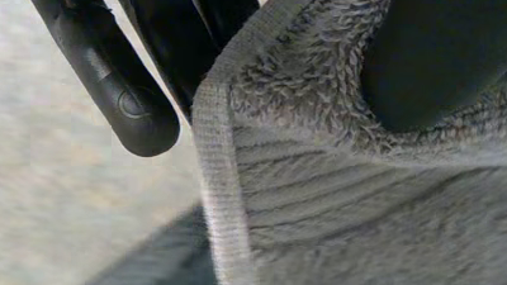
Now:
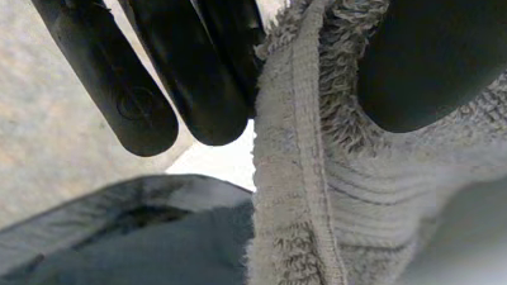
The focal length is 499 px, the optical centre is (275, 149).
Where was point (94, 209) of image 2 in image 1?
[191, 228]
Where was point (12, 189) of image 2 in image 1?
[114, 225]
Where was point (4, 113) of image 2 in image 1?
[91, 159]
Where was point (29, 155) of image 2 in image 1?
[121, 191]
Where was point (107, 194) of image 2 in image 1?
[199, 211]
